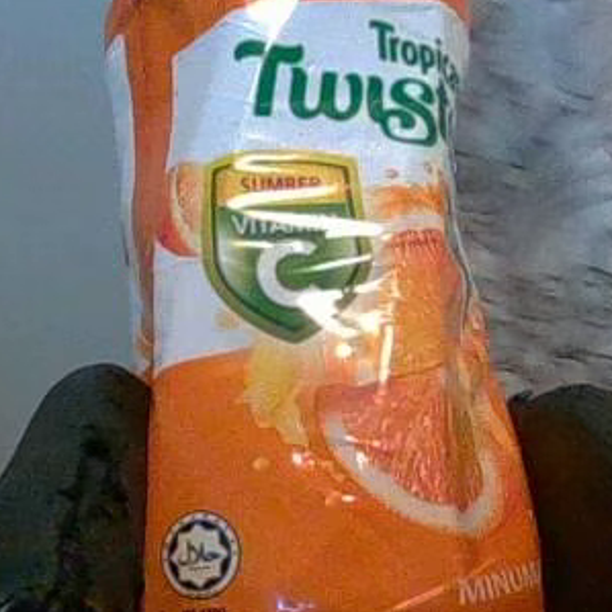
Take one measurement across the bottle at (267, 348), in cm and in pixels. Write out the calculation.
Physical size ≈ 3.8 cm
Endpoints: (140, 355), (485, 338)
Apparent size = sqrt((485 - 140)^2 + (355 - 338)^2) = 345 px
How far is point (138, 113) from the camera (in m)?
0.099
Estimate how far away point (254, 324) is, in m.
0.084
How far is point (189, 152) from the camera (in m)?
0.092
